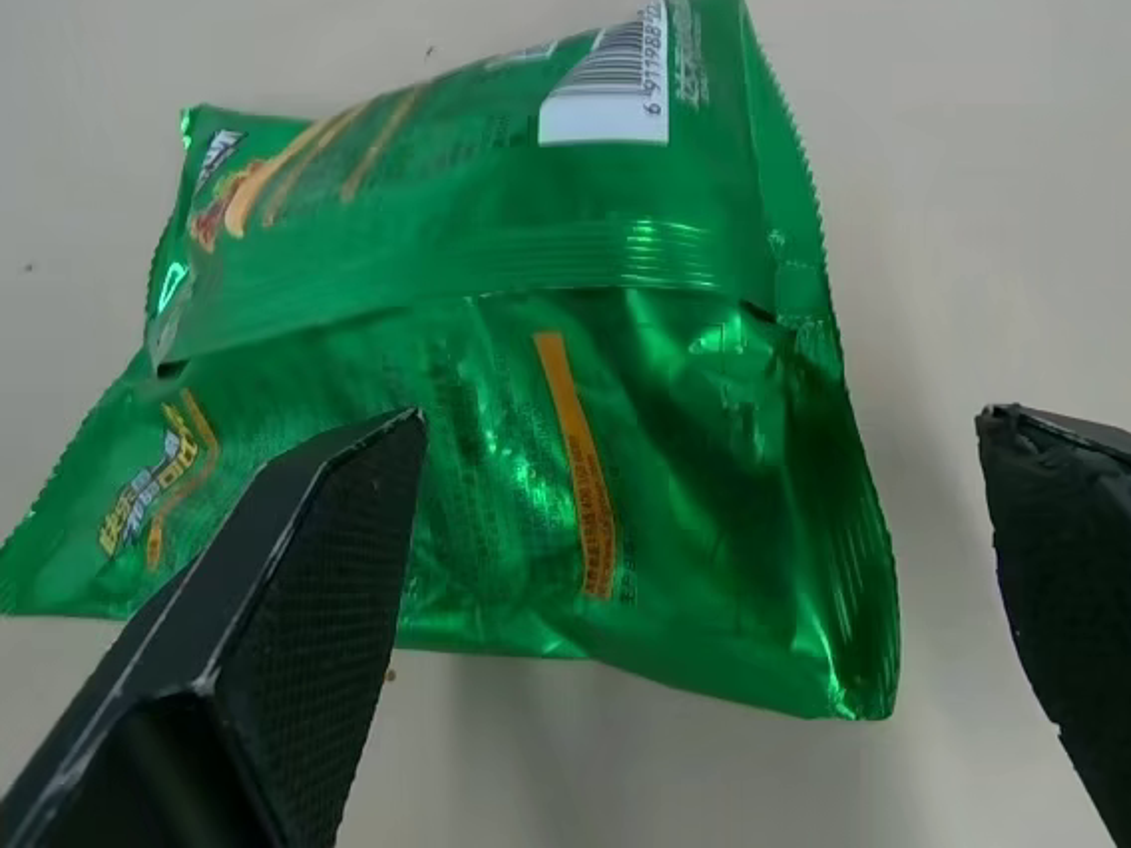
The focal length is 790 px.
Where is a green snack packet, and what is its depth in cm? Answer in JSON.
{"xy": [496, 351], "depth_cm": 11.1}
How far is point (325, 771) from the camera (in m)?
0.068
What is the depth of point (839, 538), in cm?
10.6
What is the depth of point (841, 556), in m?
0.106
